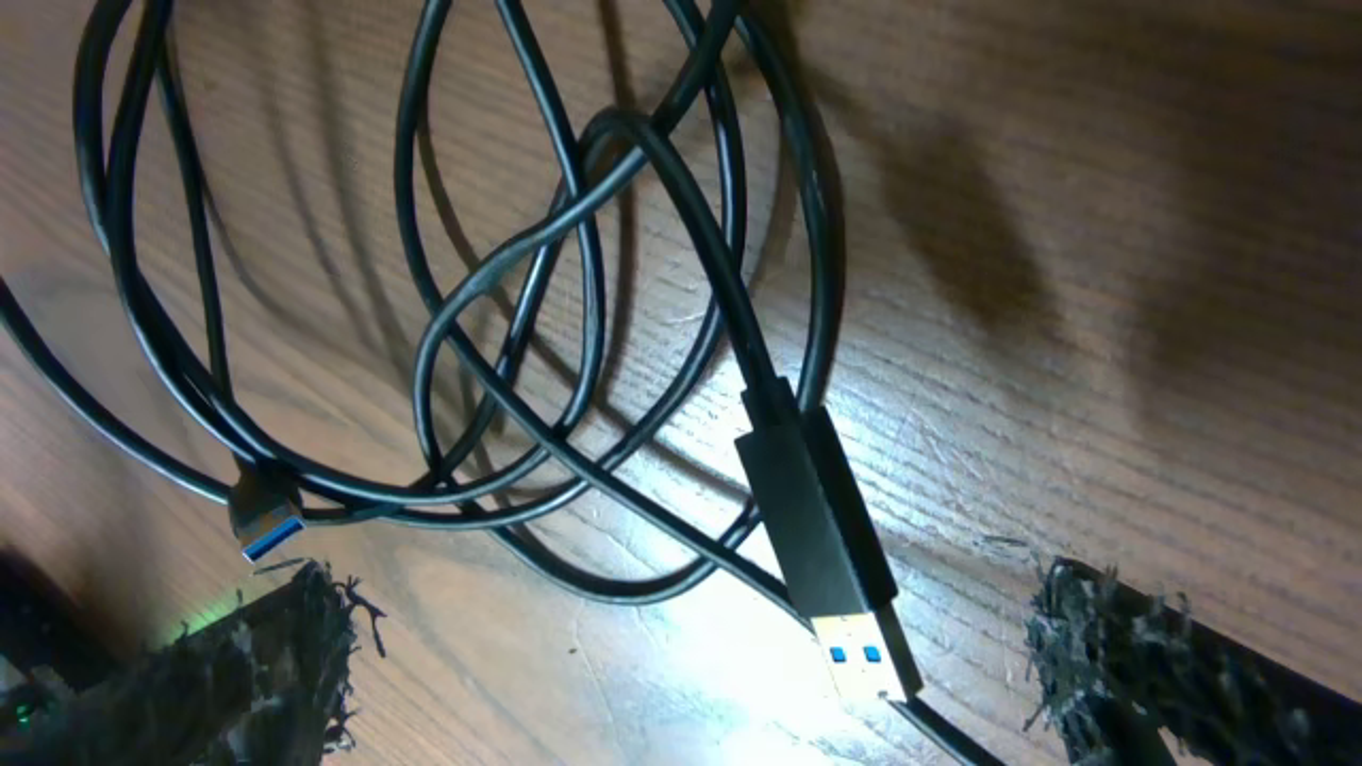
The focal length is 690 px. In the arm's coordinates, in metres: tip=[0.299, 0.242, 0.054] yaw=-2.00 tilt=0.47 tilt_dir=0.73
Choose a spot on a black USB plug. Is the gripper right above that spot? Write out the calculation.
Black USB plug: pixel (816, 518)
Going straight down, the gripper lands at: (797, 477)
Error right in the picture ≈ 0.015 m
Error up in the picture ≈ 0.015 m, after correcting for the viewing angle (in raw pixels, the point is below the landing spot)
Picture right, in the arm's axes = (cos(yaw), sin(yaw)) = (cos(-2.00), sin(-2.00)) = (-0.416, -0.909)
Picture up, in the arm's axes = (-sin(yaw), cos(yaw)) = (0.909, -0.416)
Move = error right · picture right + error up · picture up = 0.015 · (-0.416, -0.909) + 0.015 · (0.909, -0.416) = (0.007, -0.020) m
Target = tip + move = (0.299, 0.242) + (0.007, -0.020) = (0.306, 0.222) m
Length of the move = √(0.007² + (-0.020)²) = 0.021 m
Lined up (within 0.02 m)? 0.021 ≥ 0.02, so no
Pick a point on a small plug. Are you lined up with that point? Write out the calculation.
Small plug: pixel (267, 501)
Going straight down, the gripper lands at: (797, 477)
Error right in the picture ≈ -0.114 m
Error up in the picture ≈ -0.010 m
Picture right, in the arm's axes = (cos(yaw), sin(yaw)) = (cos(-2.00), sin(-2.00)) = (-0.416, -0.909)
Picture up, in the arm's axes = (-sin(yaw), cos(yaw)) = (0.909, -0.416)
Move = error right · picture right + error up · picture up = -0.114 · (-0.416, -0.909) + (-0.010) · (0.909, -0.416) = (0.038, 0.108) m
Target = tip + move = (0.299, 0.242) + (0.038, 0.108) = (0.337, 0.350) m
Length of the move = √(0.038² + 0.108²) = 0.114 m
Lined up (within 0.02 m)? 0.114 ≥ 0.02, so no
